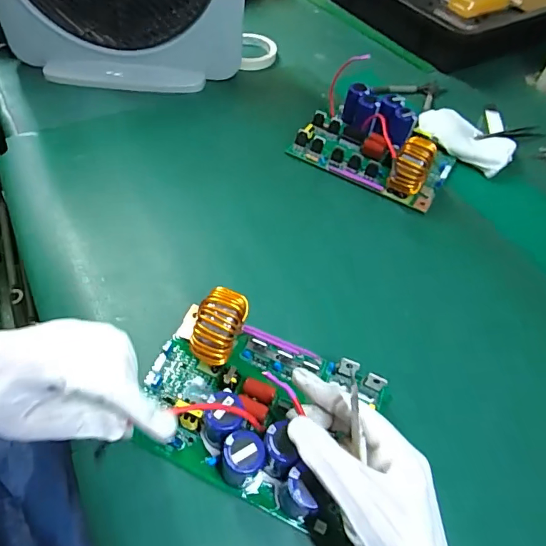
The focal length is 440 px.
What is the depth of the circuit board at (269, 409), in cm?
36.2
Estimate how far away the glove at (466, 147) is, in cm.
61.9
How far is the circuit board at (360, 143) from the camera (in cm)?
58.5
